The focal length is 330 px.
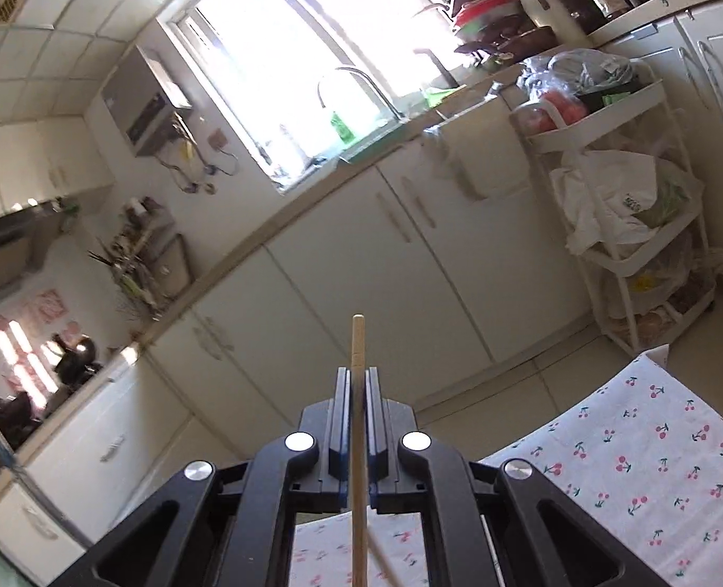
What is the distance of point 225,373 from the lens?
1065mm

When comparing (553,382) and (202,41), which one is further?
(202,41)

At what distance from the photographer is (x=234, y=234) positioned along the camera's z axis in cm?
142.9

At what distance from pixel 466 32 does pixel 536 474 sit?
1.203m

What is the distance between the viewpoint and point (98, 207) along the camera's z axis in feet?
4.680

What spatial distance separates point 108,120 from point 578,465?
90.27 inches

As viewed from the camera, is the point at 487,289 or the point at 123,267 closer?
the point at 487,289

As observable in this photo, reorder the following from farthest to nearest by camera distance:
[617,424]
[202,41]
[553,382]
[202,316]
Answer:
[202,41]
[202,316]
[553,382]
[617,424]

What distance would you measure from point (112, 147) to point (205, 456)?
1.728 m

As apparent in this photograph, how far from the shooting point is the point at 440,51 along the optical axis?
1.092 metres

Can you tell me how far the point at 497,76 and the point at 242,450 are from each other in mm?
1608

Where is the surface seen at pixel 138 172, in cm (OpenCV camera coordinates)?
(-118.9, -66.0, 135.3)

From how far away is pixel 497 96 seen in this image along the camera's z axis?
20.71 inches

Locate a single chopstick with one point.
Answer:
[359,474]

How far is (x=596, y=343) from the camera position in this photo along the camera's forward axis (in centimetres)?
78.3

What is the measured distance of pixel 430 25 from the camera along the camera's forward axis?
1049mm

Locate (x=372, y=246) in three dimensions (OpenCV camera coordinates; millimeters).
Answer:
(28, -120, 824)

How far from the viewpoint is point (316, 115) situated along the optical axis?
127.2 centimetres
